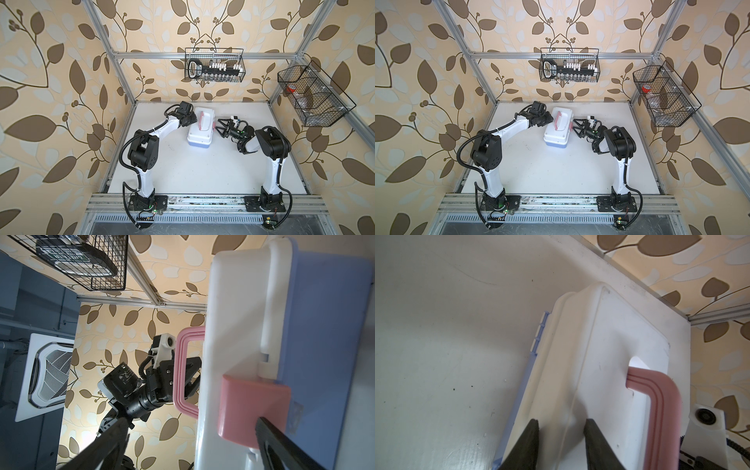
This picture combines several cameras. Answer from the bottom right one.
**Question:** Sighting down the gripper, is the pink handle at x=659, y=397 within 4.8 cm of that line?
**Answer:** No

